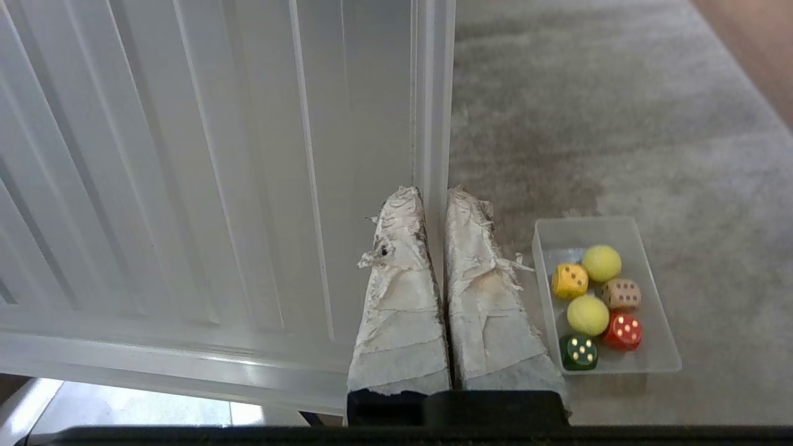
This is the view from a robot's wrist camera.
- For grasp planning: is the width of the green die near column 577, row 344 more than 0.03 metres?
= Yes
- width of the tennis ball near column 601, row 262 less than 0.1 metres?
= Yes
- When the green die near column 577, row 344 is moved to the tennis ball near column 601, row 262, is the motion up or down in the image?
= up
